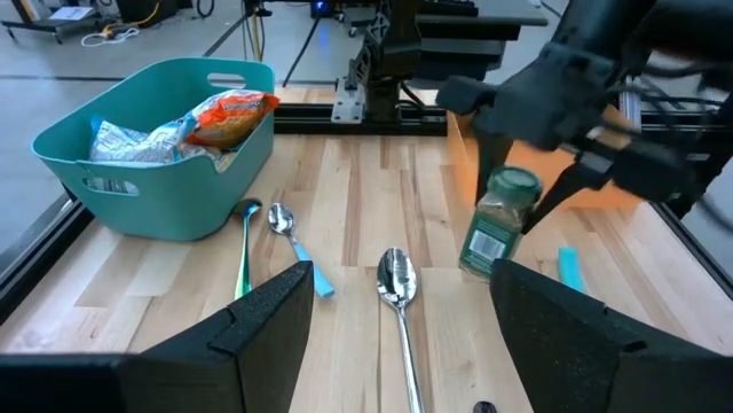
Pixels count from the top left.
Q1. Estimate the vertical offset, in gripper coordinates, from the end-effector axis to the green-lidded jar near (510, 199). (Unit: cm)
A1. It's 4.5 centimeters down in the gripper's frame.

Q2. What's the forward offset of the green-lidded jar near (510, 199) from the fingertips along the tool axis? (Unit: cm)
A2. 20.7 centimeters from the fingertips.

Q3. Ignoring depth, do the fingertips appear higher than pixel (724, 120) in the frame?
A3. No.

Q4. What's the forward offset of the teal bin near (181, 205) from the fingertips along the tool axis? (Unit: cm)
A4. 26.7 centimeters from the fingertips.

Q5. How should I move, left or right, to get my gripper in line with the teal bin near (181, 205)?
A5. Easy: left.

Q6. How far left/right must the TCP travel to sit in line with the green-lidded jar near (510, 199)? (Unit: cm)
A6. My estimate is 11.0 centimeters right.

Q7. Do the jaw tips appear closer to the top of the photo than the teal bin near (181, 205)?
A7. No.

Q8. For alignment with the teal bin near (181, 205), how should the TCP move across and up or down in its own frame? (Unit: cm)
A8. It's 20.8 centimeters left and 7.3 centimeters down.

